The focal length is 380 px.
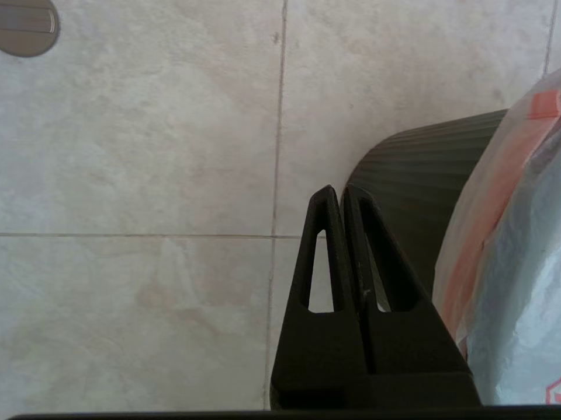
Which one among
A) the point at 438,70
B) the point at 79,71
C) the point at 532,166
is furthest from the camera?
the point at 438,70

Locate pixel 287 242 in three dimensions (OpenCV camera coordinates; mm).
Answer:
(8, 35, 406)

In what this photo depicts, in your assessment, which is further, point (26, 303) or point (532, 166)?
point (26, 303)

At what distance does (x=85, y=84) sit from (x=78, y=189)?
0.095 m

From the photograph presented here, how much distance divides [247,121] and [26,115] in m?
0.192

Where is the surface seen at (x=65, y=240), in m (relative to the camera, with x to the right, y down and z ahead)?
(-0.201, 0.029, 0.370)

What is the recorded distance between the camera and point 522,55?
1.364 ft

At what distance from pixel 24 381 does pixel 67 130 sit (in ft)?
0.813

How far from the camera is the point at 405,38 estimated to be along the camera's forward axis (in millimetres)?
393

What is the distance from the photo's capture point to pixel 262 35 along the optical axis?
37.0 cm

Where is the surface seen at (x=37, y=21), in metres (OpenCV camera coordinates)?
(-0.206, -0.160, 0.338)

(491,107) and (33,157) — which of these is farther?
(491,107)

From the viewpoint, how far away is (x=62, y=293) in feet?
1.236

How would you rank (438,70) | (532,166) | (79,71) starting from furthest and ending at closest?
(438,70)
(79,71)
(532,166)

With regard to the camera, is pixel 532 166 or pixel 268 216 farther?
pixel 268 216

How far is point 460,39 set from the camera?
402 mm

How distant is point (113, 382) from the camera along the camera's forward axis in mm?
399

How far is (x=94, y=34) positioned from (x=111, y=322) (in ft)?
0.889

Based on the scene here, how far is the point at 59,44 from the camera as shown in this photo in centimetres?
34.4

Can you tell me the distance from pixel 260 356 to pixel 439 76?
14.38 inches

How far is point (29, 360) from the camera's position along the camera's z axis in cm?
38.2

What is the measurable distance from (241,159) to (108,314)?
20.3 centimetres

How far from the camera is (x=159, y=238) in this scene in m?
0.384
